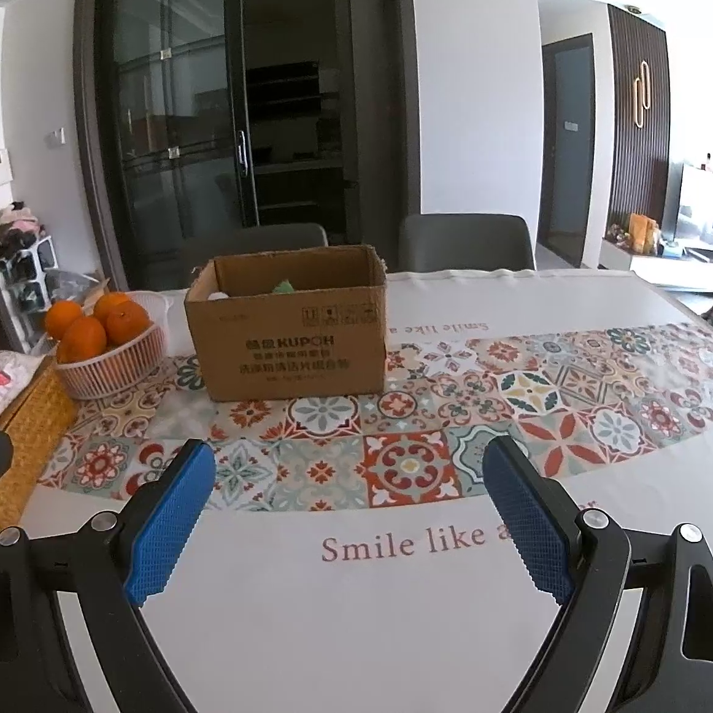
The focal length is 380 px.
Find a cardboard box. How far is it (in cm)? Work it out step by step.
Location: (316, 340)
Endpoints: (190, 330), (384, 317)
Span in the image = sqrt((384 - 190)^2 + (330 - 317)^2) = 194 px
Physical span: about 22.3 cm
Depth = focal length * physical span / span in the image = 380 * 22.3 / 194 = 43.7 cm
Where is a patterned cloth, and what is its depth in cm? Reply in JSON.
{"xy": [588, 401], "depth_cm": 42.8}
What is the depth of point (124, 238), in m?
1.638
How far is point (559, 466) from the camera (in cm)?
34.7
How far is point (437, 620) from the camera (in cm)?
22.8
